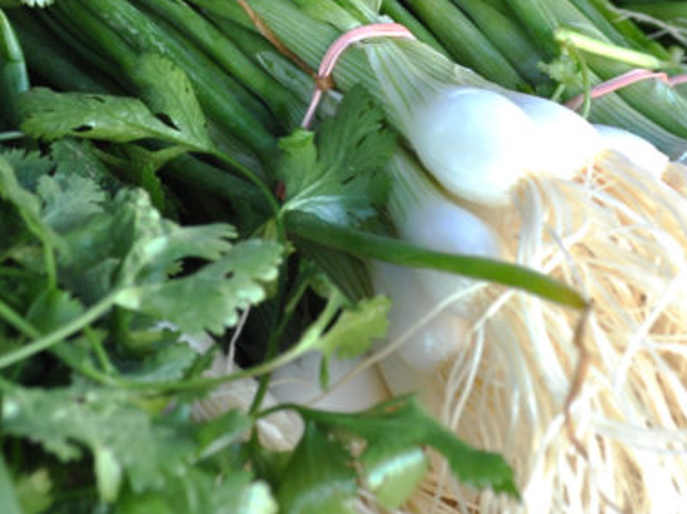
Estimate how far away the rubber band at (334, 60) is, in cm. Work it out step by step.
Edges: (301, 123), (411, 32)
Real span: about 4.5 cm
Span in the image = sqrt((411 - 301)^2 + (123 - 32)^2) = 143 px
Focal length: about 1410 px
Depth = focal length * real span / span in the image = 1410 * 4.5 / 143 = 44.4 cm
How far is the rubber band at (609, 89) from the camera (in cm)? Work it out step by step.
Edges: (567, 107), (663, 71)
Real span: about 3.4 cm
Span in the image = sqrt((663 - 567)^2 + (107 - 71)^2) = 103 px
Depth = focal length * real span / span in the image = 1410 * 3.4 / 103 = 46.5 cm
